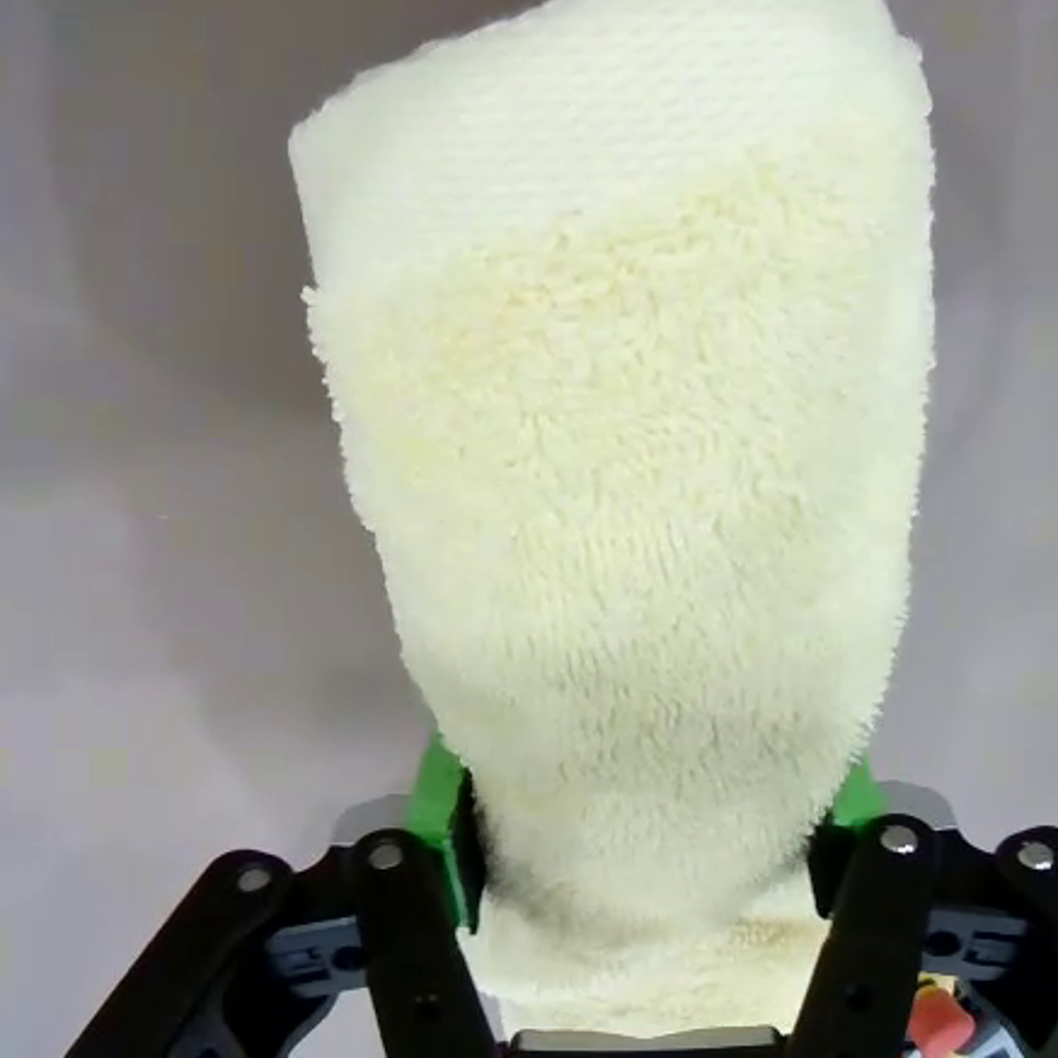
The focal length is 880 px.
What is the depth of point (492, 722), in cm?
11.0
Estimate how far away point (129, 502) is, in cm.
14.0
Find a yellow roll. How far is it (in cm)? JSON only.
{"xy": [637, 504], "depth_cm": 9.6}
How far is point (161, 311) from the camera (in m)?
0.13
